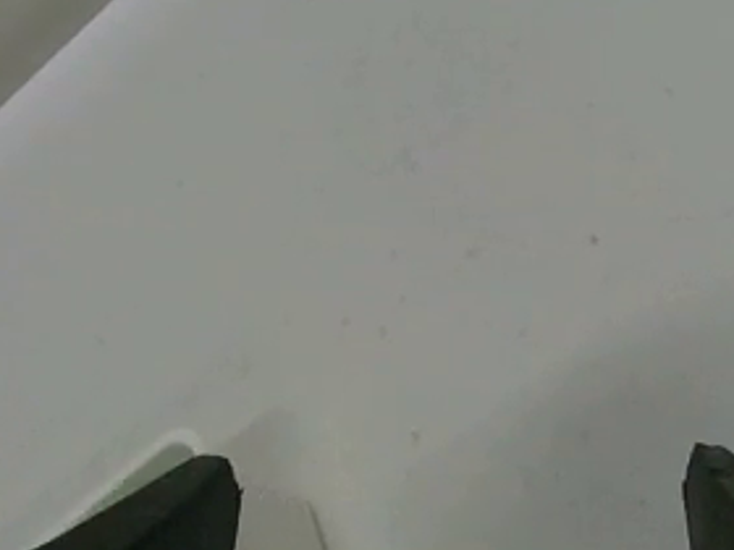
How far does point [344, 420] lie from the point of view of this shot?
~36.7 cm
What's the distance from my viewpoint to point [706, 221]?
~30.7 cm
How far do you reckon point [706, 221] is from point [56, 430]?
~30.3 cm
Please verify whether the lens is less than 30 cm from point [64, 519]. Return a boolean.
false
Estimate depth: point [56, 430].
~47.3 cm
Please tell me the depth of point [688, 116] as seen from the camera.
~32.6 cm
